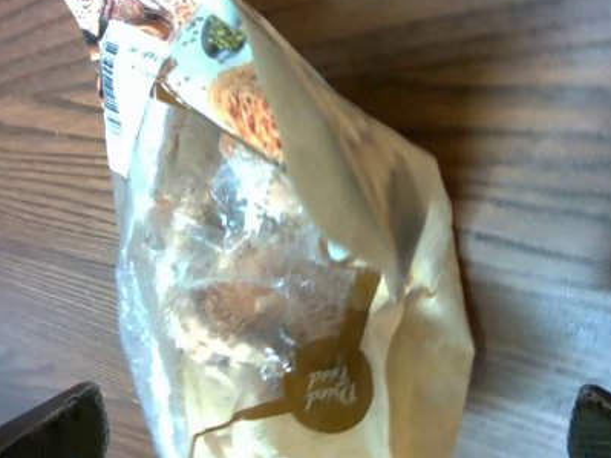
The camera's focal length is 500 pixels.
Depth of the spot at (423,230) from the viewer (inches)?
I'd say 4.2 inches.
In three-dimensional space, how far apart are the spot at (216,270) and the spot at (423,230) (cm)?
About 4.5 centimetres, straight-line.
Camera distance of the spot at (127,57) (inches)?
4.2 inches, roughly.
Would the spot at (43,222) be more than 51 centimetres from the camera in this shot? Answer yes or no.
No.
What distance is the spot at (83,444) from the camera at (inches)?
Its depth is about 3.5 inches.
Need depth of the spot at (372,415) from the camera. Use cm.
Maybe 10.3 centimetres.
